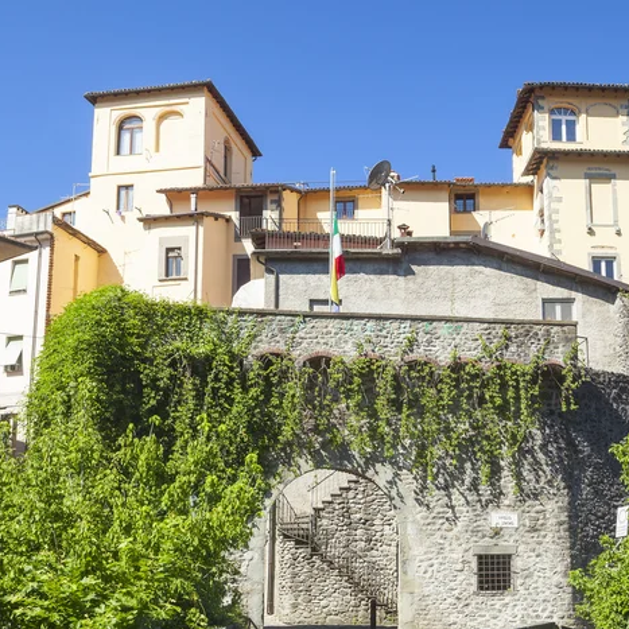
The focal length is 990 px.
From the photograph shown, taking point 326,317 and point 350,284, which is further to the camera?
point 350,284

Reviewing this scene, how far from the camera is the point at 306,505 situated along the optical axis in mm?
24312

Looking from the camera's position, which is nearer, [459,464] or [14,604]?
[14,604]

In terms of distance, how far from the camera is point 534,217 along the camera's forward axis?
128ft

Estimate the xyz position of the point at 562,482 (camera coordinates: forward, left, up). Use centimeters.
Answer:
(1741, -441, -300)

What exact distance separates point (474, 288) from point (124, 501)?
16.0m

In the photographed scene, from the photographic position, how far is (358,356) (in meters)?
17.0

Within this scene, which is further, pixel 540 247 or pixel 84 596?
pixel 540 247

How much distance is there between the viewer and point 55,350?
16709 mm

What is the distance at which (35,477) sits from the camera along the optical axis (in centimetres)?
943

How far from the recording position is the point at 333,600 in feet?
73.0

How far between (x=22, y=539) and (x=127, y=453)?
3303mm

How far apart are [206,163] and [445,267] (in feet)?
60.0

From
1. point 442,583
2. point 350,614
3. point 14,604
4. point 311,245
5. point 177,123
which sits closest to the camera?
point 14,604

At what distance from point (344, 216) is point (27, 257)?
1258cm

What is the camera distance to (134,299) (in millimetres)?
16753

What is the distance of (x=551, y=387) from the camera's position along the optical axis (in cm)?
1776

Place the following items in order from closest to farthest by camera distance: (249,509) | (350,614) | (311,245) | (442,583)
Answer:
(249,509), (442,583), (350,614), (311,245)

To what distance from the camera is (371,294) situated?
24505 mm

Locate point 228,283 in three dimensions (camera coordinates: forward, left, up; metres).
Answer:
(37.60, 3.26, 1.17)

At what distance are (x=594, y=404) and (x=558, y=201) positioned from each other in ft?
61.8

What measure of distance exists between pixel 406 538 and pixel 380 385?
2.64m

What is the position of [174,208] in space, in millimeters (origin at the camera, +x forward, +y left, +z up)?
(39149, 5498, 4176)
